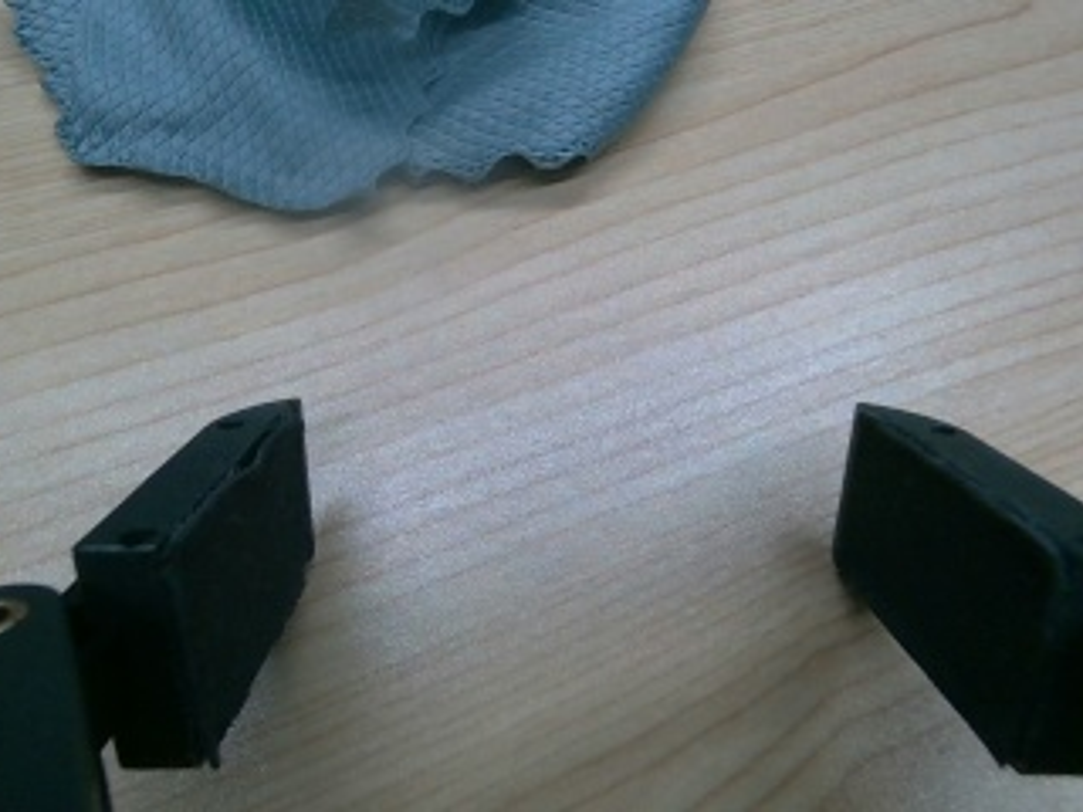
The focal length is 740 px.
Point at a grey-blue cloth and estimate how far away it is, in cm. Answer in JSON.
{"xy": [279, 99], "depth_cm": 13.7}
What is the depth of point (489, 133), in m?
0.13
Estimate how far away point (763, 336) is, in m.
0.12
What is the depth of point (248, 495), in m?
0.07
